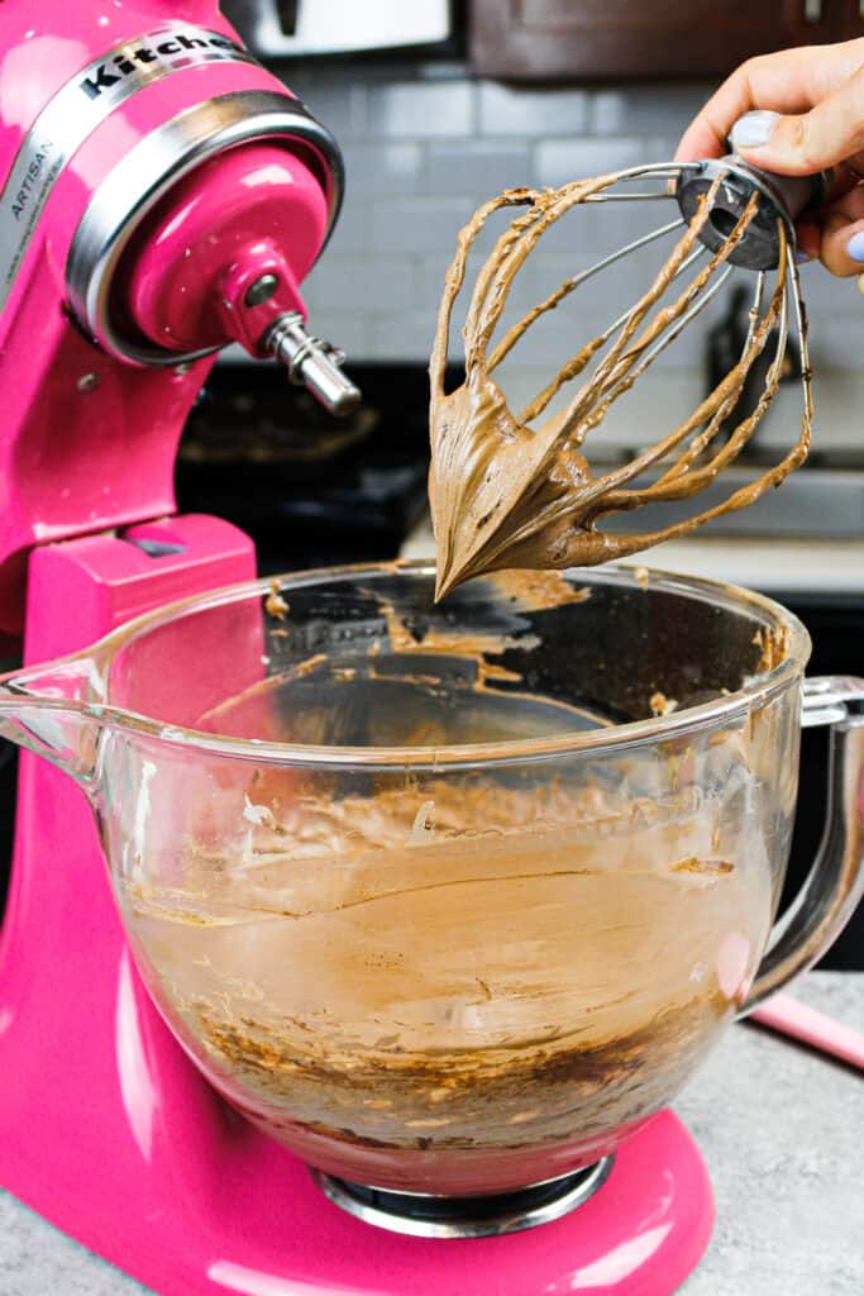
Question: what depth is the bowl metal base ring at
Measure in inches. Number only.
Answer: 29.6

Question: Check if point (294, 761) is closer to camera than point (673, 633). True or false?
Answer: True

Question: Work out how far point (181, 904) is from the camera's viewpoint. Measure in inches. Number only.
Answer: 28.1

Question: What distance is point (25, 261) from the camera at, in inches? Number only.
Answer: 30.3

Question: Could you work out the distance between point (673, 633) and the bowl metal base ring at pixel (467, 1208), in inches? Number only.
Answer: 9.2

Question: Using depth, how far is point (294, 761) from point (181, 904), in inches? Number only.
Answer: 3.3

